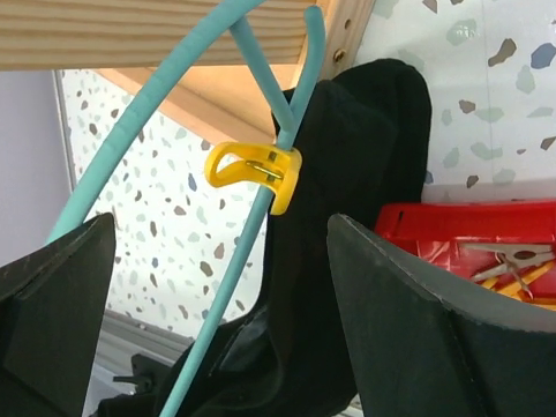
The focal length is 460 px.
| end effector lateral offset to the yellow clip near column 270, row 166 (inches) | right by 0.8 |
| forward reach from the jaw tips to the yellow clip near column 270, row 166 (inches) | 1.3 |
